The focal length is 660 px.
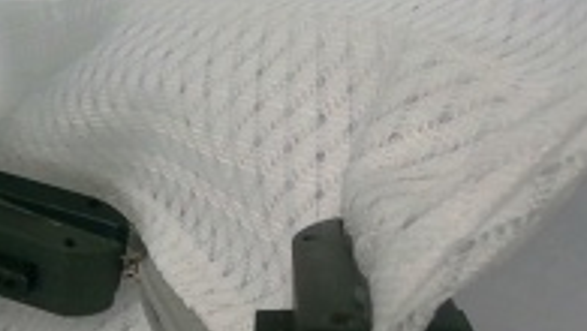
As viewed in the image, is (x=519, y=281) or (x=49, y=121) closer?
(x=519, y=281)

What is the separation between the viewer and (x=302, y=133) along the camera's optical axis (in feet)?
0.495

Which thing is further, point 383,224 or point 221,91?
point 221,91

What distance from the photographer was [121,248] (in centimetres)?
16.5

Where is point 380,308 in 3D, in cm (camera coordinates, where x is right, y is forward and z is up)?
(1.1, 8.3, -1.9)

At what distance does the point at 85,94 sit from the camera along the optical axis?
7.86 inches

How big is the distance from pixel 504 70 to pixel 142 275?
0.103m

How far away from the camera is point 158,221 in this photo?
0.568 feet

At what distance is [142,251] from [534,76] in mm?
105

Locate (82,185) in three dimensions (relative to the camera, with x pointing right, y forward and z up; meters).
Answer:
(-0.063, 0.195, -0.006)

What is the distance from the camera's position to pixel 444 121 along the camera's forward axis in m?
0.122

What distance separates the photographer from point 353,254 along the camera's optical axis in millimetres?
96

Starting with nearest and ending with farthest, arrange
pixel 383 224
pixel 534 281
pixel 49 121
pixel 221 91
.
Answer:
pixel 383 224 < pixel 534 281 < pixel 221 91 < pixel 49 121

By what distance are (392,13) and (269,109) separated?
0.052 metres

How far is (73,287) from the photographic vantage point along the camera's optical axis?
0.158 m

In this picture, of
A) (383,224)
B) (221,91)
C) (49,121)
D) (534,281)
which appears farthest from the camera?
(49,121)

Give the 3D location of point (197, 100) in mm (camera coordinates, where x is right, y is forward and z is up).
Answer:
(-25, 173, 16)

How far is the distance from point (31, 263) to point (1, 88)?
13.7 centimetres

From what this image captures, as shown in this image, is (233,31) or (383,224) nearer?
(383,224)

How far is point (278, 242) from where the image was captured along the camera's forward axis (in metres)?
0.148

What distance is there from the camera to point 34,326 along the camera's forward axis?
197 millimetres

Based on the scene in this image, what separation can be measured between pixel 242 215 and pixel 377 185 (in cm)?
5.5
